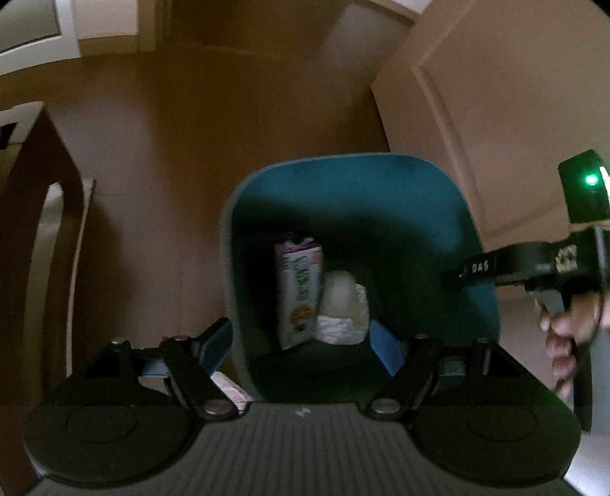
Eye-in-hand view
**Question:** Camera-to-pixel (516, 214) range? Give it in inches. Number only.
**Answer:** 17.0

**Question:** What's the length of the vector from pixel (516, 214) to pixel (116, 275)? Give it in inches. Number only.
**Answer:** 33.0

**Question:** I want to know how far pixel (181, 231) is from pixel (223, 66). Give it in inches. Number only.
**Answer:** 24.1

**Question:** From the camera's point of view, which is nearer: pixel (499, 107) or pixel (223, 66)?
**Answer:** pixel (499, 107)

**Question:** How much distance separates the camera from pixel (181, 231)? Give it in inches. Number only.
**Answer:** 24.0

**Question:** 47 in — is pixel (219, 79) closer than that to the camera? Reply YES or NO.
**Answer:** YES

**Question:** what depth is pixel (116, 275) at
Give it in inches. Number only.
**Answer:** 20.9

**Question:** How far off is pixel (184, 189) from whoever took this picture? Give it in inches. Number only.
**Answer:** 25.0

